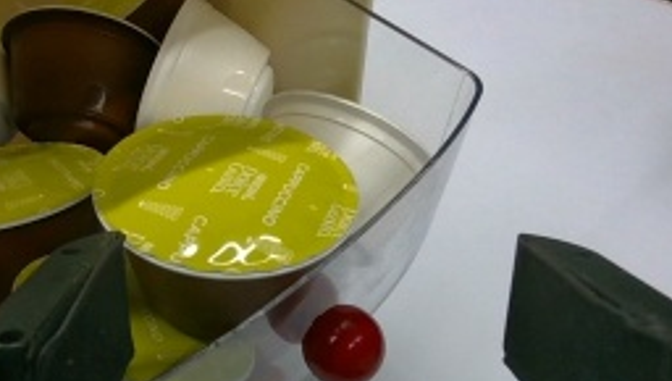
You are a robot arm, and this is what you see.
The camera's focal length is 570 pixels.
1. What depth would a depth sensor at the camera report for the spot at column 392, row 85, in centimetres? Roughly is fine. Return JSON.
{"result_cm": 17}
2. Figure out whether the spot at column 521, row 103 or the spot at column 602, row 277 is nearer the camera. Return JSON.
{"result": "spot at column 602, row 277"}
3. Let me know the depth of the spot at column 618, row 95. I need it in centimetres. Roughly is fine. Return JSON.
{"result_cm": 40}
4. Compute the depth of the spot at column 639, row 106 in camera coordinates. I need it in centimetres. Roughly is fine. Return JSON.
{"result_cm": 39}
